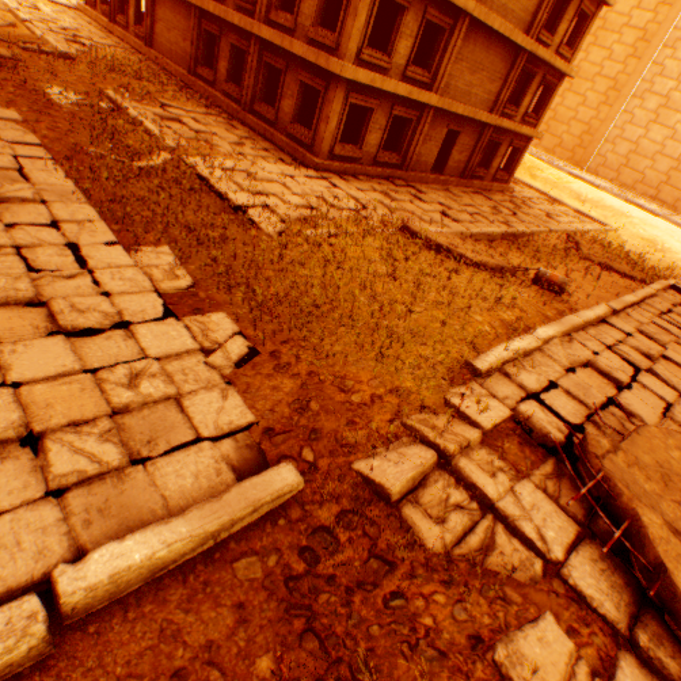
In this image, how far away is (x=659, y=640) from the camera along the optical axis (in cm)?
416

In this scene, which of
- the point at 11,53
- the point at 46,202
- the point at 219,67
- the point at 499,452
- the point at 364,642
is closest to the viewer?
the point at 364,642

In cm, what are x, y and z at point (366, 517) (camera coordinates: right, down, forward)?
(32, 211, 507)

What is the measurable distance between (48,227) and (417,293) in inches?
278

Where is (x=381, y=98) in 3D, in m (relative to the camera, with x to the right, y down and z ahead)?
(1.56, -8.99, 16.52)

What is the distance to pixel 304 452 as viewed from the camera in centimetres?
567

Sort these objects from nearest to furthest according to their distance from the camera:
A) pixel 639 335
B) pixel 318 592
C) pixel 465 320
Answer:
1. pixel 318 592
2. pixel 465 320
3. pixel 639 335

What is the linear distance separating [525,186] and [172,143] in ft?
83.6

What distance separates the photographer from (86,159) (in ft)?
36.9

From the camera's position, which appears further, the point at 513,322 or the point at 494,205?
the point at 494,205

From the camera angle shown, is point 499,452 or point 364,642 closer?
point 364,642

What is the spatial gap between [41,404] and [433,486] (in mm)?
4750

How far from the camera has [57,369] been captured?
5608 millimetres

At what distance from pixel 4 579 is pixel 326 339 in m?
5.08

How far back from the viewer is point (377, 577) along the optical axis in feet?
14.9

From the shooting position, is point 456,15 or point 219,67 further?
point 219,67

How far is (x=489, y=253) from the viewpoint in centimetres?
1268

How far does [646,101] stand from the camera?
132 feet

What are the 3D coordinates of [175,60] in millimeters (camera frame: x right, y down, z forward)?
(-8193, -13919, 22441)

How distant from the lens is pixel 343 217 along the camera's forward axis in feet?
42.3

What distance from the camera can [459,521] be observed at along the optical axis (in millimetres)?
4968

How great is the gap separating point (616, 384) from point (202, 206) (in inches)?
403

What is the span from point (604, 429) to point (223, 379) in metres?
6.16
